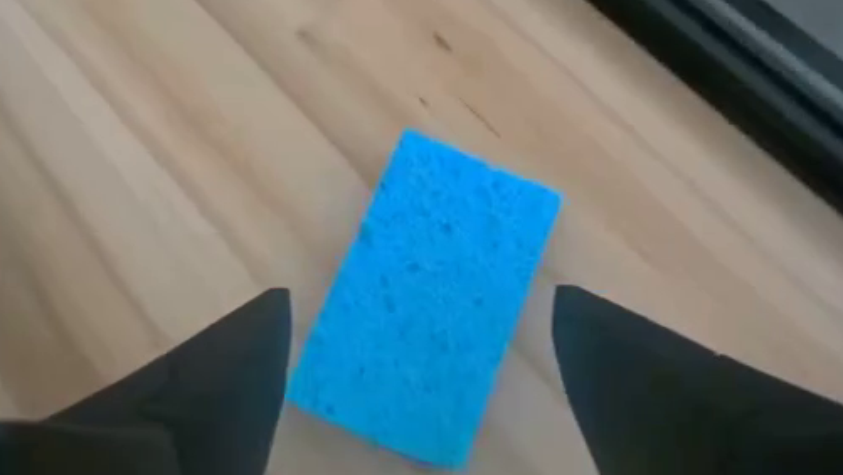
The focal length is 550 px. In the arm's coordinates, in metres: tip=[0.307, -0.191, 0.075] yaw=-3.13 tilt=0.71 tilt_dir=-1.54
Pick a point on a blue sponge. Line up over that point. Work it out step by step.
Blue sponge: pixel (428, 319)
Spot straight below the gripper: (409, 350)
Gap right in the image ≈ 0.006 m
Gap up in the image ≈ 0.010 m
Image right, in the arm's axes = (cos(yaw), sin(yaw)) = (cos(-3.13), sin(-3.13)) = (-1.000, -0.012)
Image up, in the arm's axes = (-sin(yaw), cos(yaw)) = (0.012, -1.000)
Move = gap right * image right + gap up * image up = 0.006 * (-1.000, -0.012) + 0.010 * (0.012, -1.000) = (-0.006, -0.010) m
Target = tip + move = (0.307, -0.191) + (-0.006, -0.010) = (0.301, -0.201) m
Length of the move = sqrt((-0.006)^2 + (-0.010)^2) = 0.012 m
Lined up to begin with (within 0.02 m)? 0.012 < 0.02, so yes
